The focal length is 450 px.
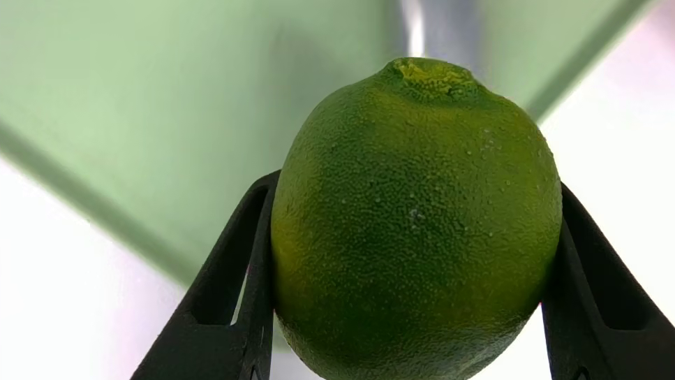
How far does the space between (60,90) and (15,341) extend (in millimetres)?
132

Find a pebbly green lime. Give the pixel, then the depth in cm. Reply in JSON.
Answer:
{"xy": [414, 230], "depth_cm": 8.0}

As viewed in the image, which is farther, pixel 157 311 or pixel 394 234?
pixel 157 311

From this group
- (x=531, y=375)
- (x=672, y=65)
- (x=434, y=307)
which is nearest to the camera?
(x=434, y=307)

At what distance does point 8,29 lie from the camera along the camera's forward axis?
0.20 metres

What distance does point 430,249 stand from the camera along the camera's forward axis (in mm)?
80

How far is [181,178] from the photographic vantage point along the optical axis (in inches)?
8.36

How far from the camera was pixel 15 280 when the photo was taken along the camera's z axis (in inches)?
8.99

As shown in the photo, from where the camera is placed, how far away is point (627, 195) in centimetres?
20.7

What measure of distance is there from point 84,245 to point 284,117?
0.12 metres

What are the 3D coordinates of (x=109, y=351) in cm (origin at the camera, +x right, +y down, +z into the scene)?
(-11.7, 8.3, 23.5)

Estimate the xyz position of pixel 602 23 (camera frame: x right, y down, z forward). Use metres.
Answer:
(0.114, -0.071, 0.189)

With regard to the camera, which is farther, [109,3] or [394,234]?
[109,3]

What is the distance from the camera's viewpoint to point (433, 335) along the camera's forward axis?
0.269 feet

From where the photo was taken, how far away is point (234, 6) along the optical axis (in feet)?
0.64

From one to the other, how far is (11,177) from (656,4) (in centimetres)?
30.0

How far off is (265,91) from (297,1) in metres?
0.04

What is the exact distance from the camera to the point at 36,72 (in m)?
0.20
